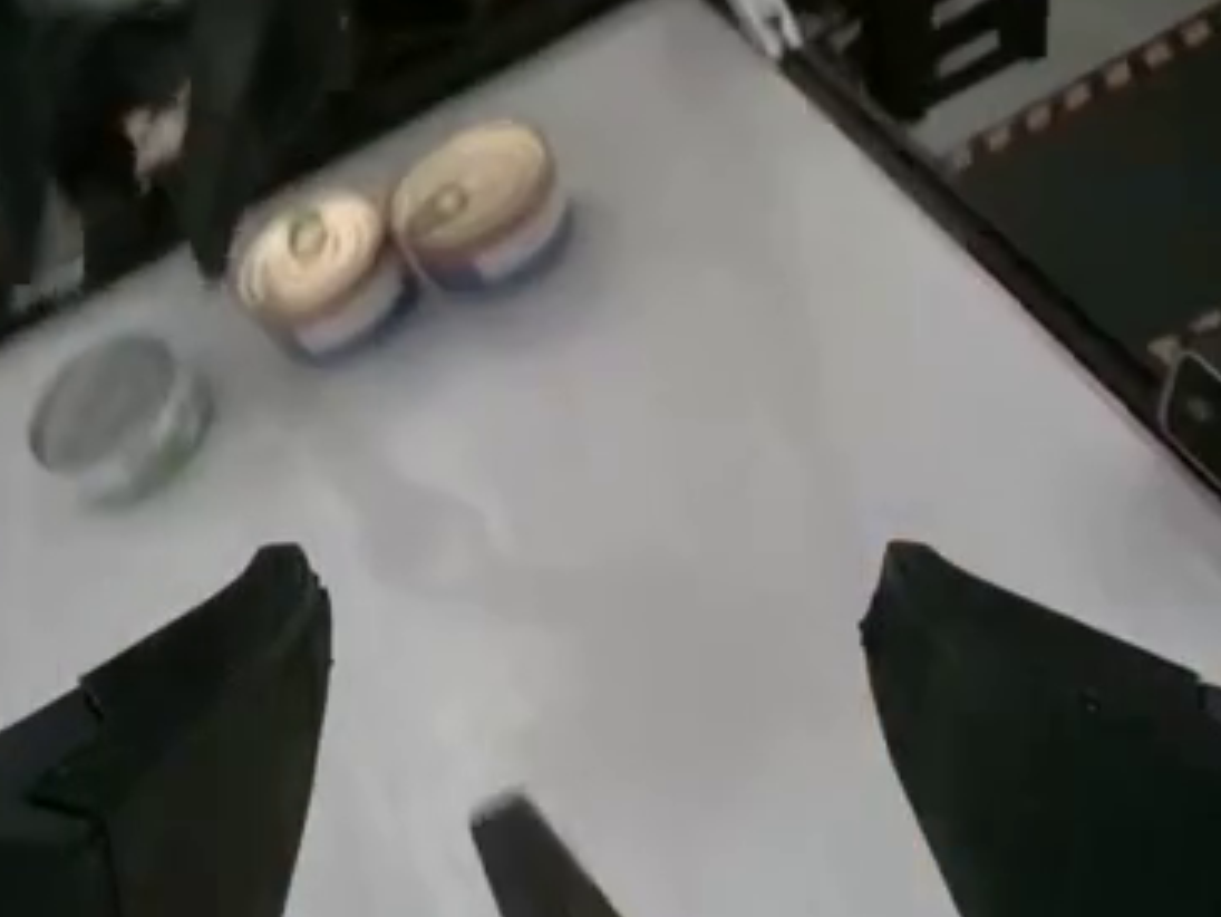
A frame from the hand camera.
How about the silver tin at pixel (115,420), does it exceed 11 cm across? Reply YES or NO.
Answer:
NO
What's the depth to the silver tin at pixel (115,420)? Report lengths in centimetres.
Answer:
~53.4 cm
